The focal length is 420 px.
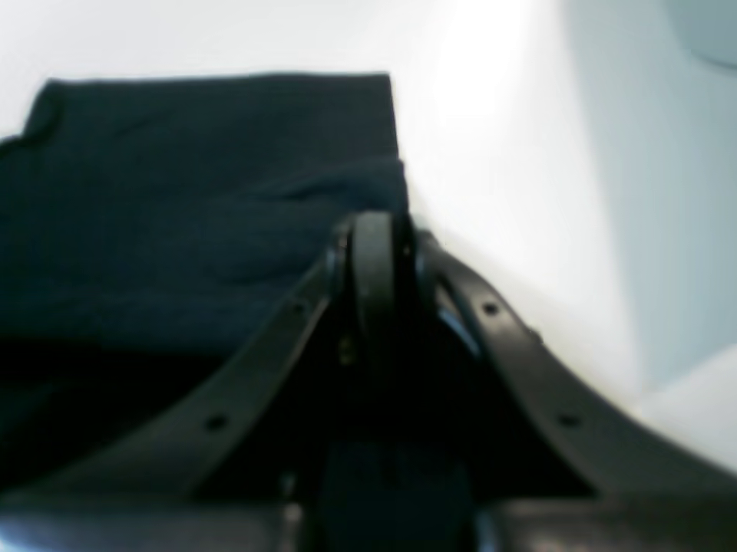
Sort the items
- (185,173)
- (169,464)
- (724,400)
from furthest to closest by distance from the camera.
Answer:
(185,173), (724,400), (169,464)

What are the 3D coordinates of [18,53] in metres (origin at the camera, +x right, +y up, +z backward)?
(-0.215, 0.138, -0.271)

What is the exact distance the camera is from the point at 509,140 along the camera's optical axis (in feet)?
0.715

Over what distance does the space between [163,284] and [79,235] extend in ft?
0.160

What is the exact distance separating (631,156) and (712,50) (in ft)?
0.356

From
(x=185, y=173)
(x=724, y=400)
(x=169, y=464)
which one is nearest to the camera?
(x=169, y=464)

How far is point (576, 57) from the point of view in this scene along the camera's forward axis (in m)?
0.243

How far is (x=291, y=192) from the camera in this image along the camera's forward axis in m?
0.187

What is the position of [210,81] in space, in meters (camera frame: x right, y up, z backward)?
(-0.083, 0.103, -0.228)

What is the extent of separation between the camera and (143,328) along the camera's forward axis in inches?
6.33

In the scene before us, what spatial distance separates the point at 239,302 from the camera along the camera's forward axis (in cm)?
16.5

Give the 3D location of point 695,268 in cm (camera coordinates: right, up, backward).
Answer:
(14.8, 0.3, -17.9)

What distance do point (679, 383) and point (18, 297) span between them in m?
0.264

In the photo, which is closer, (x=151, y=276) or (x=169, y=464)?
(x=169, y=464)

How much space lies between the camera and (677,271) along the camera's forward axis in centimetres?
17.9

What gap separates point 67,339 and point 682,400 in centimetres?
23.4

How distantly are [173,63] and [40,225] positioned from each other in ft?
0.422

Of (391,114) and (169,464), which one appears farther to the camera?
(391,114)

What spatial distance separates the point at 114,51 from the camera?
267 mm

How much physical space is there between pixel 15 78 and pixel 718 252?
0.392 m

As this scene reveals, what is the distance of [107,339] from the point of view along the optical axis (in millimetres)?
161

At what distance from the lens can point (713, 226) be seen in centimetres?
18.8
